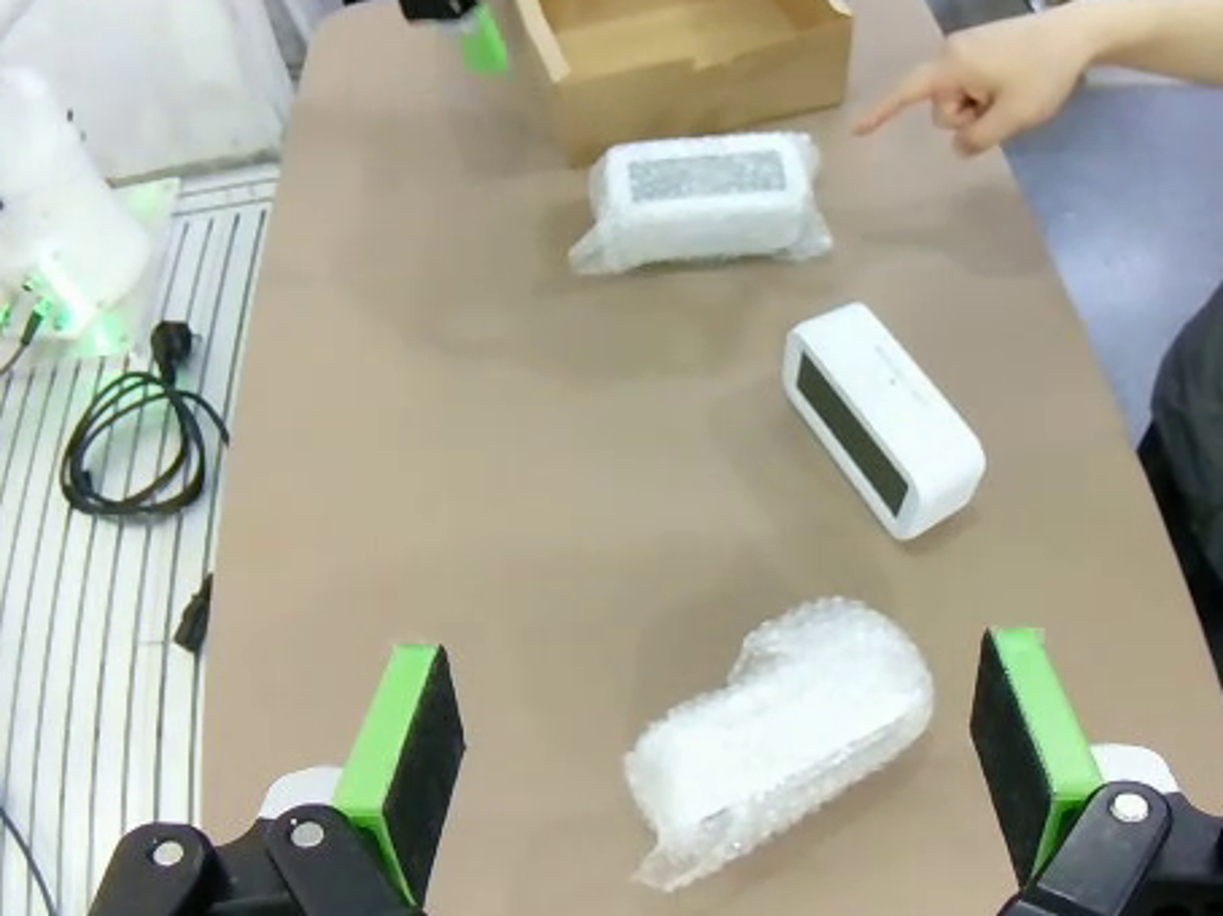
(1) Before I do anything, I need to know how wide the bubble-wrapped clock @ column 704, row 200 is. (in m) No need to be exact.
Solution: About 0.09m across.
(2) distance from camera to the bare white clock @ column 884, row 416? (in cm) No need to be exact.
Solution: Estimated at 54cm.
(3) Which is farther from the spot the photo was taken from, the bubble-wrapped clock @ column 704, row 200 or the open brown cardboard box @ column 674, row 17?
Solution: The open brown cardboard box, I'd say.
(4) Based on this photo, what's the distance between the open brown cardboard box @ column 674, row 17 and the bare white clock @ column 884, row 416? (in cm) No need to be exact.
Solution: Around 51cm.
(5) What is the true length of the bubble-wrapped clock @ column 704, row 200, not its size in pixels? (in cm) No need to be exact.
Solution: That's around 15cm.
